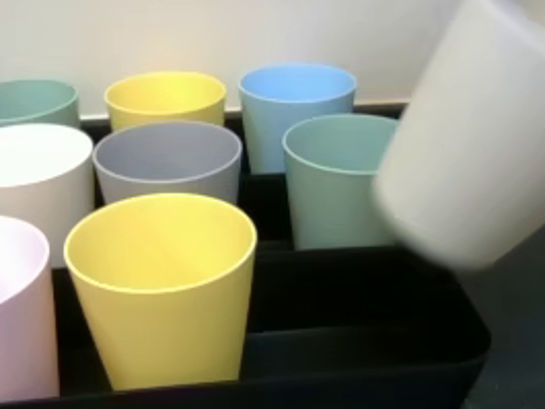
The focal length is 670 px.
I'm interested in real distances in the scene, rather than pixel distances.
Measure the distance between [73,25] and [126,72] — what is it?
0.046 m

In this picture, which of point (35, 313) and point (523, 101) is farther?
point (35, 313)

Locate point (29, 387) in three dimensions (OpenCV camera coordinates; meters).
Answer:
(-0.095, 0.072, 0.253)

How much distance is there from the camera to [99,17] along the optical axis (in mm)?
448

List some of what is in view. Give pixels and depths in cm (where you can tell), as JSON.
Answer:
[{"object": "tilted white cup", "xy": [511, 124], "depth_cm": 20.6}, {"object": "black tray", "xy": [282, 373]}, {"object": "yellow cup", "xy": [161, 288]}]

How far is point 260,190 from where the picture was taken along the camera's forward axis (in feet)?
1.292

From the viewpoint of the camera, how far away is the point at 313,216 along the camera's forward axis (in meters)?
0.339

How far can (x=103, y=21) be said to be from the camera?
450 millimetres

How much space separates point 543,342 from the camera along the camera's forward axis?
1.119 ft

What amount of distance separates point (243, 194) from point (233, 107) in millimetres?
114

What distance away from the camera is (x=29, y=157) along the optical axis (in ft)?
1.192

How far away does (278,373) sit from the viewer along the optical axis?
1.038 ft

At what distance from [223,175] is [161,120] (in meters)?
0.071

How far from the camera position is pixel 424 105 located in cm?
23.2

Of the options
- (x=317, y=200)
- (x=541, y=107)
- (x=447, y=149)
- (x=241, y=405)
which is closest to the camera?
(x=541, y=107)

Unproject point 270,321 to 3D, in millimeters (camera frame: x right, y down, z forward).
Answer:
(-1, 60, 337)

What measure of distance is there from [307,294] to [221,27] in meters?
0.216

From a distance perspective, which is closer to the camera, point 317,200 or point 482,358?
point 482,358
